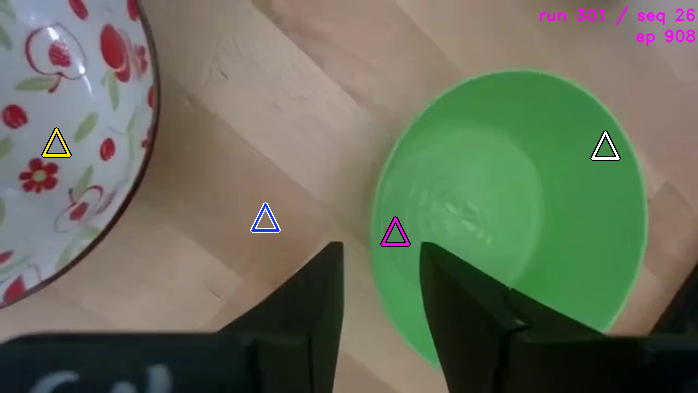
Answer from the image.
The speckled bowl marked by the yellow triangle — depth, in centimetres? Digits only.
13.3

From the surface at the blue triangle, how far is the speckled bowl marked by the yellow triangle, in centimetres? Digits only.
8.4

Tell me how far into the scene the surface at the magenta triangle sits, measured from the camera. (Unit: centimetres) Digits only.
17.3

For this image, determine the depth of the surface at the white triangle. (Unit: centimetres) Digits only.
15.7

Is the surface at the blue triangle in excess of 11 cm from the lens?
Yes

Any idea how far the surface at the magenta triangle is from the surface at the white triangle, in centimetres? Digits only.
10.2

